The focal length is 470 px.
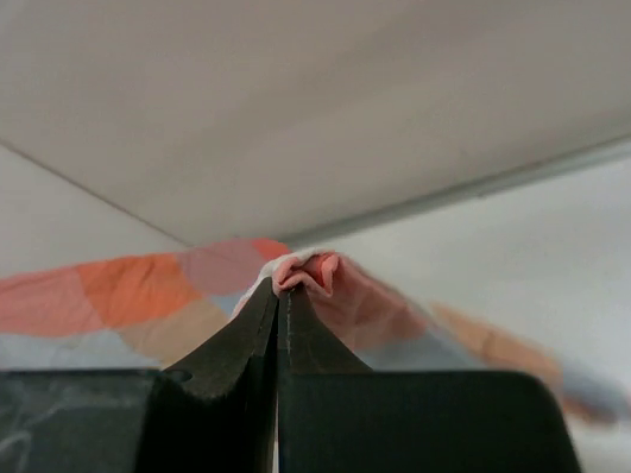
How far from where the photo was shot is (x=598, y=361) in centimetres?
49.0

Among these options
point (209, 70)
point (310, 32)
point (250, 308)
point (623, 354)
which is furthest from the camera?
point (209, 70)

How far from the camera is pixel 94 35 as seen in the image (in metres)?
0.580

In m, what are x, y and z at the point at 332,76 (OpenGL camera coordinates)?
(0.020, 0.199, -0.582)

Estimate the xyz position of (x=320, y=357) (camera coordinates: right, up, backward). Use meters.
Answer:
(0.001, -0.021, -0.084)

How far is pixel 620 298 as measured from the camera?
50.5 cm

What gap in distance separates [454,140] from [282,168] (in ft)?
0.865

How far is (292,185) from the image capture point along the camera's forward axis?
77.8 centimetres

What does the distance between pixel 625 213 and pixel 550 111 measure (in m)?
0.148

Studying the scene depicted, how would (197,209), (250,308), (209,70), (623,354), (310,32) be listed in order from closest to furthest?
(250,308) < (623,354) < (310,32) < (209,70) < (197,209)

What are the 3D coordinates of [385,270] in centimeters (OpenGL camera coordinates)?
(11.0, -5.3, -74.6)

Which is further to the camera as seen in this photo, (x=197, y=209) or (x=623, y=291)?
(x=197, y=209)

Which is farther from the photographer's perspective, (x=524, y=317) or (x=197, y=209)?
(x=197, y=209)

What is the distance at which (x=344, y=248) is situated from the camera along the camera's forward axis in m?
0.833

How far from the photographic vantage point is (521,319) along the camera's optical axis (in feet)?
1.848

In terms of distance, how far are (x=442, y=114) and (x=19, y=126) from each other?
2.201 ft

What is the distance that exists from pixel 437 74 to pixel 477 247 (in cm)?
24.5

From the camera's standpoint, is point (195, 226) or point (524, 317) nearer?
point (524, 317)

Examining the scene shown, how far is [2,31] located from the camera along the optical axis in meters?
0.594

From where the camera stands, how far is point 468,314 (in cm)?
60.8

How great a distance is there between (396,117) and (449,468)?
62.3 cm

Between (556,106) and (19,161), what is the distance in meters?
0.841

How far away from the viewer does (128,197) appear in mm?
880
